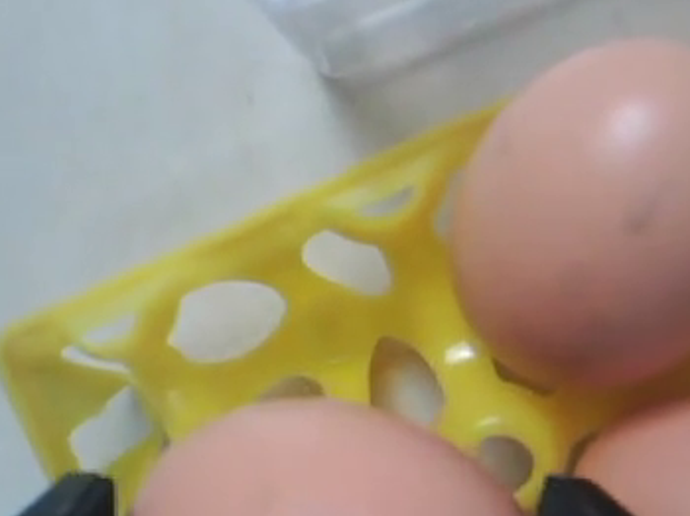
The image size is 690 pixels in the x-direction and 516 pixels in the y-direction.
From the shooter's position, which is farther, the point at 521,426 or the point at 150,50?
the point at 150,50

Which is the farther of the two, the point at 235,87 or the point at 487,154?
the point at 235,87

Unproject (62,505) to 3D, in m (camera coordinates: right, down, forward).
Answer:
(-0.030, 0.026, 0.103)

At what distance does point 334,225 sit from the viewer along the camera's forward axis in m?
0.16

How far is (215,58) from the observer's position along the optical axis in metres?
0.19

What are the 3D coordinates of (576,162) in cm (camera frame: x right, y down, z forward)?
(2.9, -1.2, 12.3)

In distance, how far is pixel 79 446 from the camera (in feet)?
0.66

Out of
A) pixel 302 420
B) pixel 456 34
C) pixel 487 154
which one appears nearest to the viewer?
pixel 302 420

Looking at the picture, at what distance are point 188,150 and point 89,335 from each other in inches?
1.71

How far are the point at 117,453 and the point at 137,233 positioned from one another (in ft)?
0.15

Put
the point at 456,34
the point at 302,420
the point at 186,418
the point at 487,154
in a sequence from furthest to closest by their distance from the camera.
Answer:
1. the point at 456,34
2. the point at 186,418
3. the point at 487,154
4. the point at 302,420

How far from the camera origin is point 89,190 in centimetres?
19.7

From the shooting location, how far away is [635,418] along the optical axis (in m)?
0.14

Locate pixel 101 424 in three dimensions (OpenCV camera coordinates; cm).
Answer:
(-5.0, 3.4, 20.0)

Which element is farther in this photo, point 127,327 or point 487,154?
point 127,327

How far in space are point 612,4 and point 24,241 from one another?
124 millimetres

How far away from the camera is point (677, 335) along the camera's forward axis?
127 mm

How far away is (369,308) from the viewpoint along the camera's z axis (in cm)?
16.3

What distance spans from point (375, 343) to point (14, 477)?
9.1 centimetres

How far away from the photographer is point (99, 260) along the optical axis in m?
0.20

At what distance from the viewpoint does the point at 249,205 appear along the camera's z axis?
0.19m

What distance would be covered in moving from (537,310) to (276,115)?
0.08m

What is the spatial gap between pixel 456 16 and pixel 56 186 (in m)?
0.09
